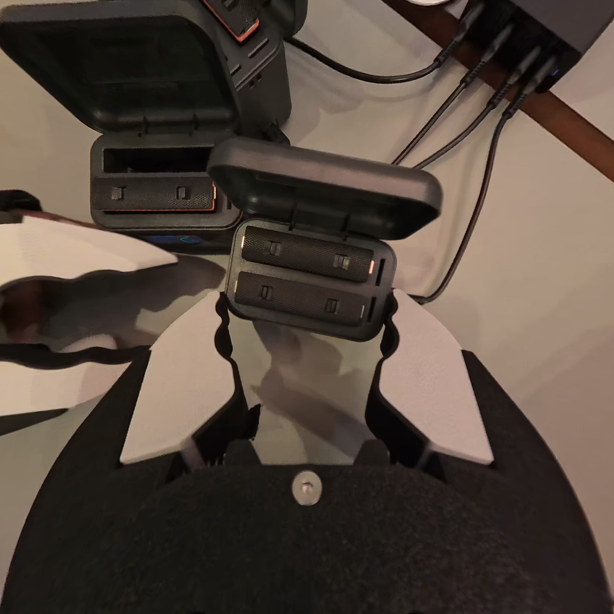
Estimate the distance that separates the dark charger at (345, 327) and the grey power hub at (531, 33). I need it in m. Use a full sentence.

The Euclidean distance from the dark charger at (345, 327) to the grey power hub at (531, 33) measures 0.194 meters.

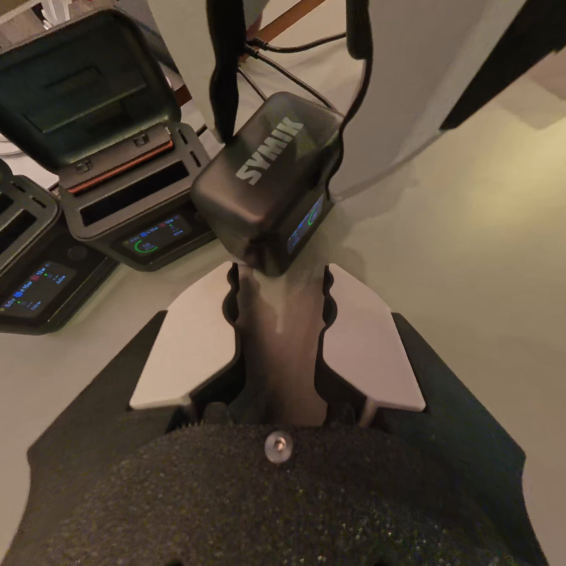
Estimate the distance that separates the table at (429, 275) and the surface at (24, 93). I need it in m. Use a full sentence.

The Euclidean distance from the table at (429, 275) to the surface at (24, 93) measures 0.219 meters.

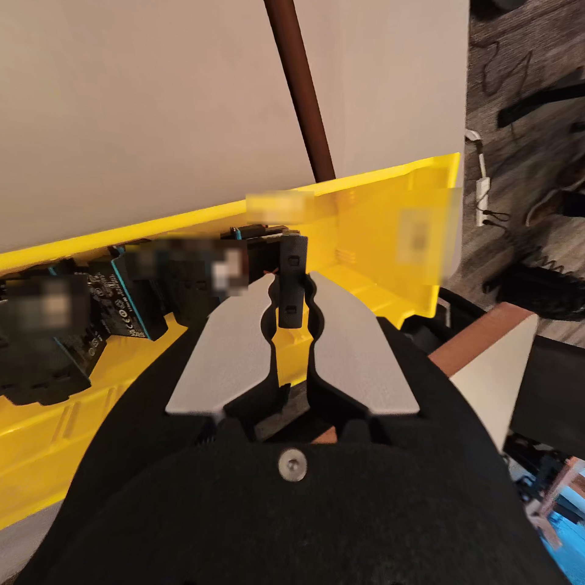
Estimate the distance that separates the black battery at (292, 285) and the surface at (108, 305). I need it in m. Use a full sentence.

The Euclidean distance from the black battery at (292, 285) to the surface at (108, 305) measures 0.115 meters.

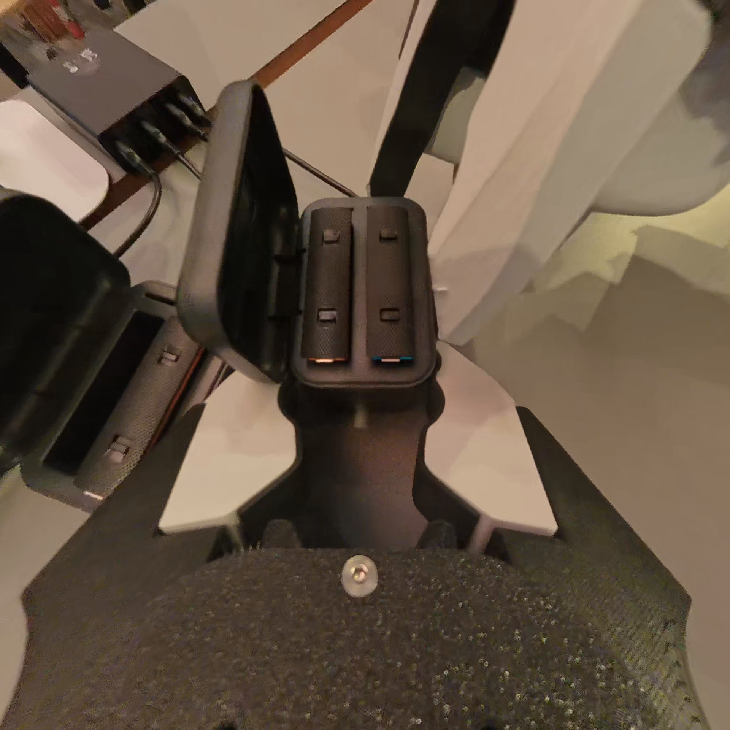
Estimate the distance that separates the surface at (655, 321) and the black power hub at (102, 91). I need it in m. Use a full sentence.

The Euclidean distance from the surface at (655, 321) to the black power hub at (102, 91) measures 0.344 meters.

